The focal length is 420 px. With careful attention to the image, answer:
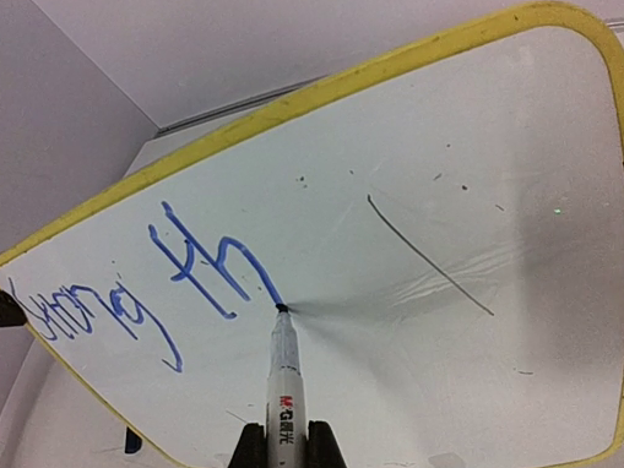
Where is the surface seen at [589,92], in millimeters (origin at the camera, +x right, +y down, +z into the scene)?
(64, -32, 80)

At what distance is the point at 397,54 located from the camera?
0.284 ft

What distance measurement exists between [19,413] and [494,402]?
65.2 cm

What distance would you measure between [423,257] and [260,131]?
0.06 m

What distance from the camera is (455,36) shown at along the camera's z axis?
81 millimetres

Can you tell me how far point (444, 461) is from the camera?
0.610ft

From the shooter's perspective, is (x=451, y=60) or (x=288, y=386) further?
(x=288, y=386)

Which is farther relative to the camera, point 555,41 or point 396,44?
point 396,44

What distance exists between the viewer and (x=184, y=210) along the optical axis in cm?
12.8

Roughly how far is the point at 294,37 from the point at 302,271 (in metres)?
0.51

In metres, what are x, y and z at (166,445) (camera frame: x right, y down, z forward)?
(-0.101, 0.150, 0.261)

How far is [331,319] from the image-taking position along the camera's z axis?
0.14 m

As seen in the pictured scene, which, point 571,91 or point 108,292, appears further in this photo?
point 108,292

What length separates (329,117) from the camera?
0.327ft

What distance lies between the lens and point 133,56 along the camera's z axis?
2.210 ft

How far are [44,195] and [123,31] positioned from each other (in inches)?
12.64

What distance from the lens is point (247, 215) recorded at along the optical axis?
0.12 m
